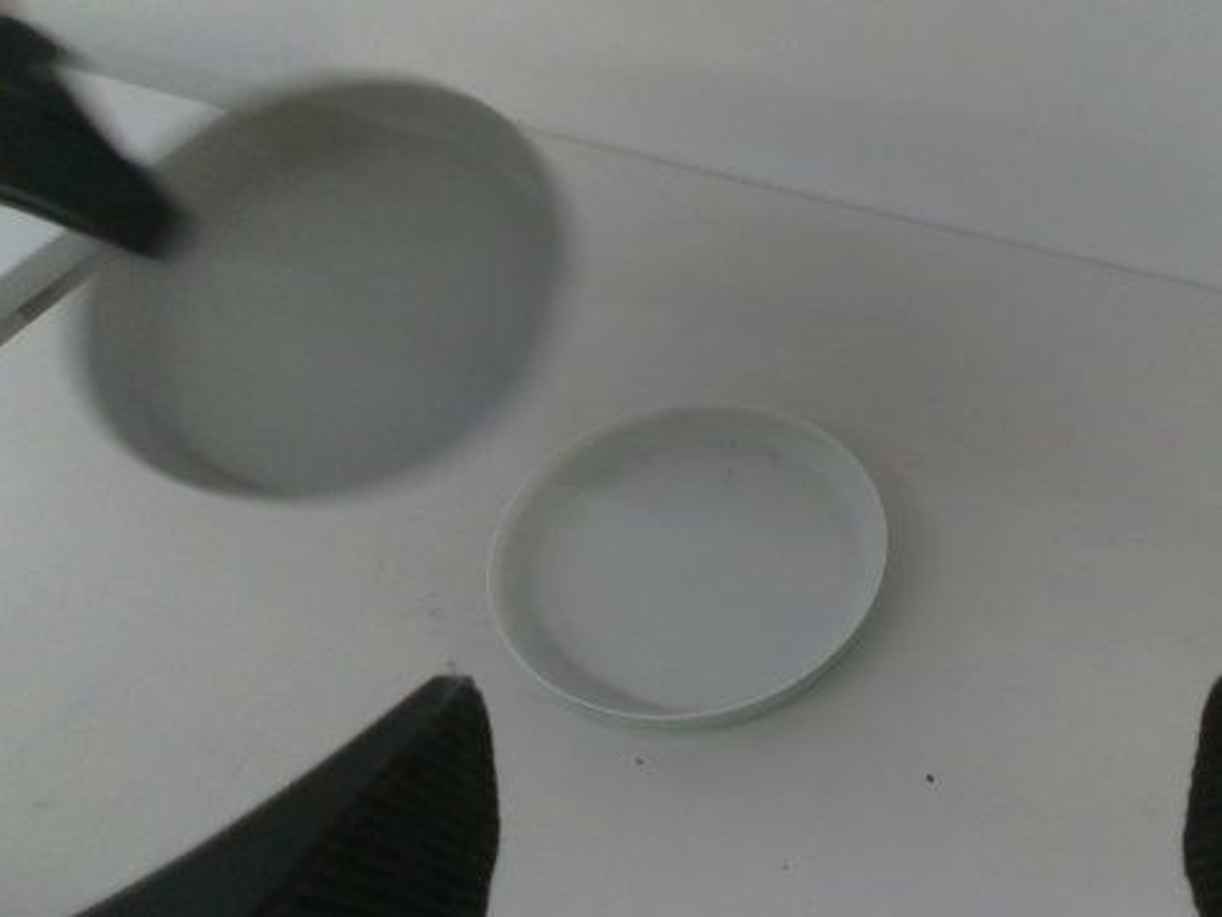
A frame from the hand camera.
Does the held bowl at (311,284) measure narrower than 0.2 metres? yes
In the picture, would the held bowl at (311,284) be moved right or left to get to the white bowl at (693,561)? right
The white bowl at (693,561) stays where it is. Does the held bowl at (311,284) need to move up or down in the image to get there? down
